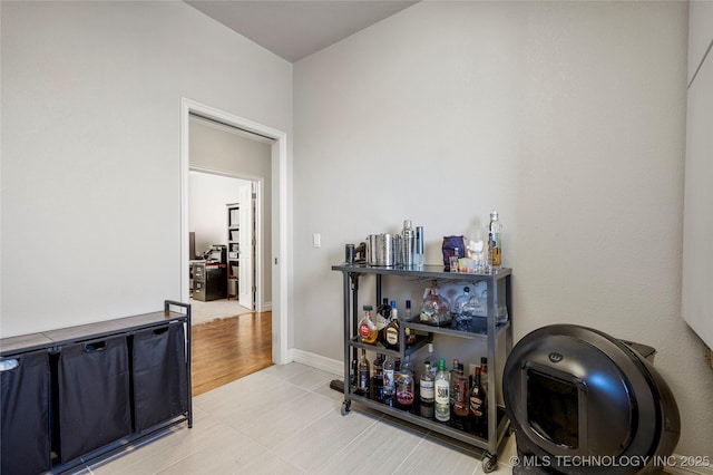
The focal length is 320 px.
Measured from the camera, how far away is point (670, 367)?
151 centimetres

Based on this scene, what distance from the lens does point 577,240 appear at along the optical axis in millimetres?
1716

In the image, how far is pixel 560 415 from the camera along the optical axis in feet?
3.66

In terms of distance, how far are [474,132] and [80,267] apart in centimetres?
247

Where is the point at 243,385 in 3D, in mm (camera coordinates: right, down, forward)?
(-893, 1166, 2516)

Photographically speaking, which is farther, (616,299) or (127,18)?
(127,18)

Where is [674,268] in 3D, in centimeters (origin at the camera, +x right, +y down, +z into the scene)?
(149, 14, 150)

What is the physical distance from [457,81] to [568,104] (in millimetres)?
681

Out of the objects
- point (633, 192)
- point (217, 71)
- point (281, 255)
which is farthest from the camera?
point (281, 255)

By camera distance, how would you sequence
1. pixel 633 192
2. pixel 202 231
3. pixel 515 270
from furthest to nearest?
pixel 202 231, pixel 515 270, pixel 633 192

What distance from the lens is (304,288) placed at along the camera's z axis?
2949 millimetres

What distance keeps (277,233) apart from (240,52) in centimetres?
155

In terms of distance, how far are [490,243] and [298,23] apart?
7.18 feet

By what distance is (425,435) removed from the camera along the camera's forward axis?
1866 millimetres

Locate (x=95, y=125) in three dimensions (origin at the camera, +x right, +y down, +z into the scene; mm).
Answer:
(-1526, -654, 1859)

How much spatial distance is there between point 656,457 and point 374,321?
4.93 ft

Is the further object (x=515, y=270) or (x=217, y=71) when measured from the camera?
(x=217, y=71)

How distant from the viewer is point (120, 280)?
77.0 inches

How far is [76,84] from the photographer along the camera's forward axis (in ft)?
5.87

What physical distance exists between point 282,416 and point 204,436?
1.50ft

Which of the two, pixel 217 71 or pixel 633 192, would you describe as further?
pixel 217 71

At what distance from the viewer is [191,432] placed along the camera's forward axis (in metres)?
1.91

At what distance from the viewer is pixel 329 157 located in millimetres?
2775
